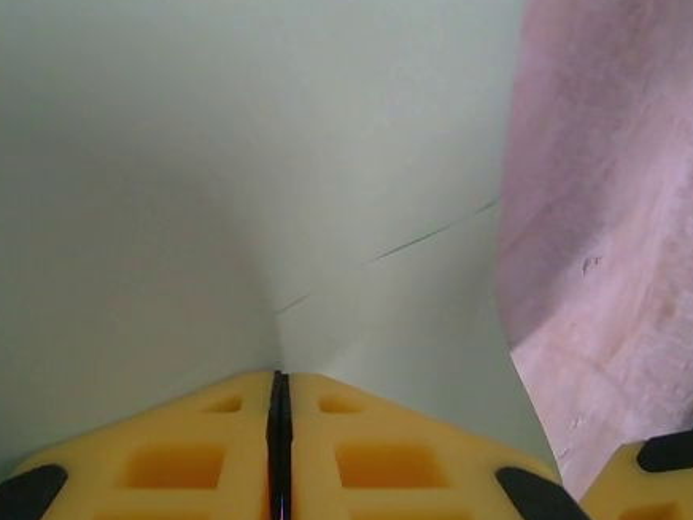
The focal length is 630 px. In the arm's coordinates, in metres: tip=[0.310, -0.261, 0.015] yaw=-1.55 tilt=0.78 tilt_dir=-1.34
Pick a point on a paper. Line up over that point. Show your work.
Paper: pixel (174, 73)
Spot straight below the gripper: (275, 399)
Offset right in the picture ~ -0.016 m
Offset up in the picture ~ 0.051 m
Picture right, in the arm's axes = (cos(yaw), sin(yaw)) = (cos(-1.55), sin(-1.55)) = (0.021, -1.000)
Picture up, in the arm's axes = (-sin(yaw), cos(yaw)) = (1.000, 0.021)
Move = offset right * picture right + offset up * picture up = -0.016 * (0.021, -1.000) + 0.051 * (1.000, 0.021) = (0.051, 0.017) m
New position = tip + move = (0.310, -0.261) + (0.051, 0.017) = (0.361, -0.244) m
Distance to move = sqrt(0.051**2 + 0.017**2) = 0.054 m
Lined up before moving (within 0.02 m)? 0.054 >= 0.02, so no
